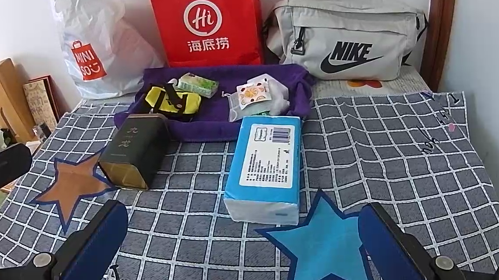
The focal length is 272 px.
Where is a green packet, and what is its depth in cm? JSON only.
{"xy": [198, 84], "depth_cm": 55.0}
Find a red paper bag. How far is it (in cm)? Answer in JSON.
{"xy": [206, 14], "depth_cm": 54.8}
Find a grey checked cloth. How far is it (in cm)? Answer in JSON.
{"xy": [216, 266], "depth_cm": 29.7}
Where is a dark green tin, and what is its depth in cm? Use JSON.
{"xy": [134, 151], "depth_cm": 38.6}
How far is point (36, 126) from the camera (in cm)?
77.1
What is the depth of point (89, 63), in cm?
54.7
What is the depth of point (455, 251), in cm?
24.5
